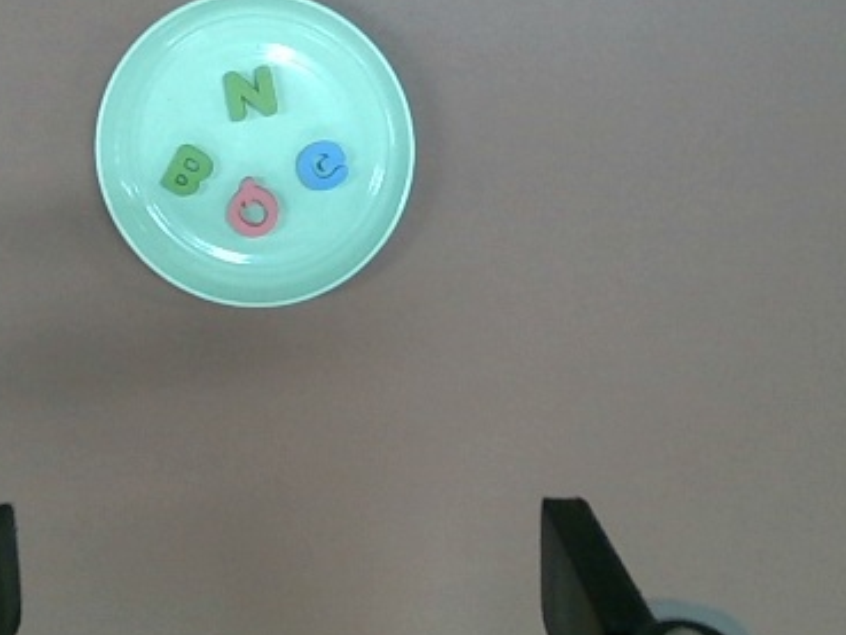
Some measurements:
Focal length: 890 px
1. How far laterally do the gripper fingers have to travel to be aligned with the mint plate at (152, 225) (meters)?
0.104 m left.
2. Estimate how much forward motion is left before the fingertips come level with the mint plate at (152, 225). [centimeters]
40.7 cm more.
